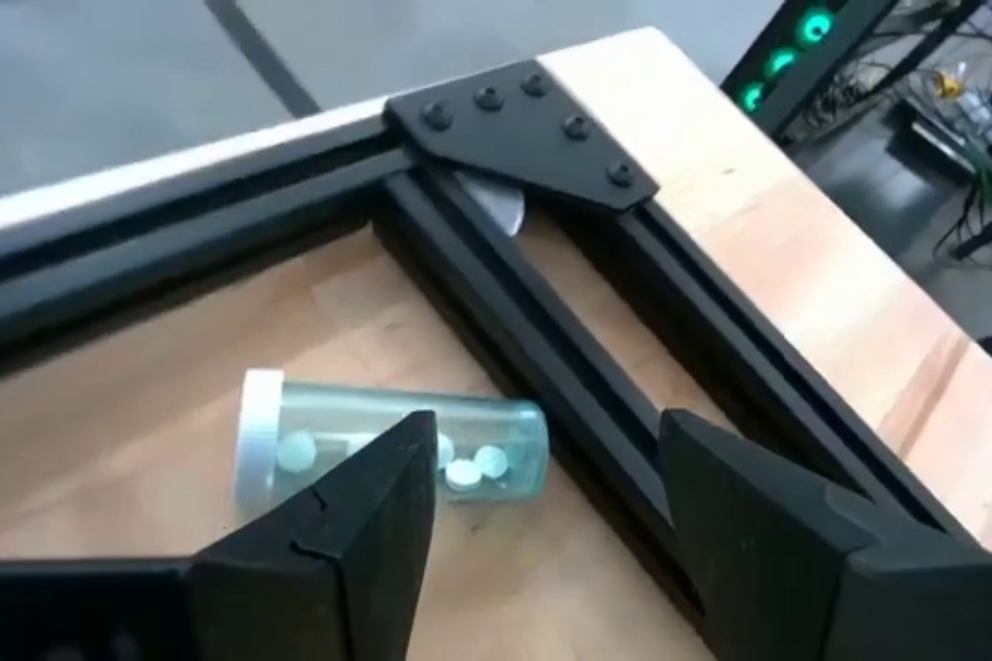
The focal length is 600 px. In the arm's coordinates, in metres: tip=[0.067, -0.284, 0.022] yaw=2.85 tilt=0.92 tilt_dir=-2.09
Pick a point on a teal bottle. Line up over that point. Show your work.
Teal bottle: at (491, 447)
Going straight down, the gripper lands at: (516, 471)
Error right in the picture: about -0.007 m
Error up in the picture: about 0.004 m
Picture right, in the arm's axes = (cos(yaw), sin(yaw)) = (cos(2.85), sin(2.85)) = (-0.958, 0.287)
Picture up, in the arm's axes = (-sin(yaw), cos(yaw)) = (-0.287, -0.958)
Move = error right * picture right + error up * picture up = -0.007 * (-0.958, 0.287) + 0.004 * (-0.287, -0.958) = (0.006, -0.006) m
New position = tip + move = (0.067, -0.284) + (0.006, -0.006) = (0.073, -0.290) m
Distance to move = sqrt(0.006^2 + (-0.006)^2) = 0.008 m
Lined up to begin with (within 0.02 m)? 0.008 < 0.02, so yes
